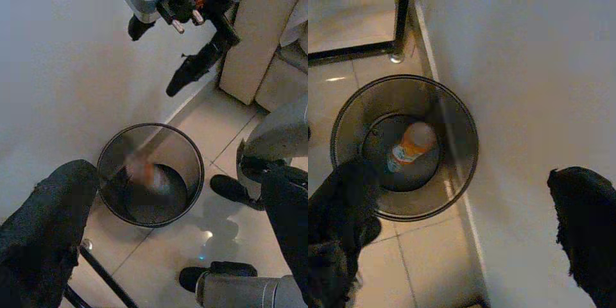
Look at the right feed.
**Estimate depth: the bottle located at (411, 146).
A) 4.9 cm
B) 10.7 cm
C) 50.4 cm
D) 23.2 cm**
C)

**In terms of depth, which comes first from the camera: the spot at pixel (448, 273) or the spot at pixel (421, 28)?
A) the spot at pixel (421, 28)
B) the spot at pixel (448, 273)**
A)

**Give the 3D distance separating the bottle located at (411, 146) and the spot at pixel (421, 28).
A) 26.8 cm
B) 118.3 cm
C) 56.3 cm
D) 248.3 cm**
A)

